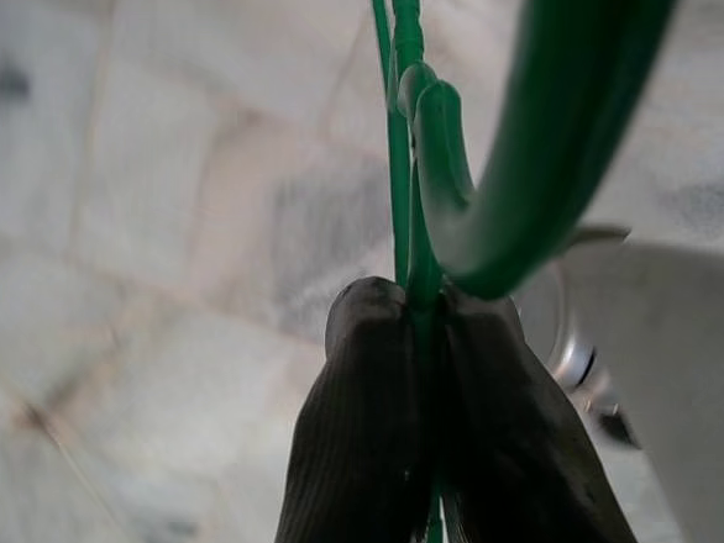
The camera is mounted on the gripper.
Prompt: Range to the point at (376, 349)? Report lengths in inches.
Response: 2.7 in

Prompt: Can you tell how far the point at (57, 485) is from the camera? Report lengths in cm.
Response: 74.7 cm

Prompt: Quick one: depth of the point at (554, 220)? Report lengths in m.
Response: 0.082 m

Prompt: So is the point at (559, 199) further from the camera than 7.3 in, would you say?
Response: no

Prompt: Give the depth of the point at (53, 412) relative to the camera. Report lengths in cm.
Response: 71.6 cm

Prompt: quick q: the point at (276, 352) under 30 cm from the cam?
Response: no

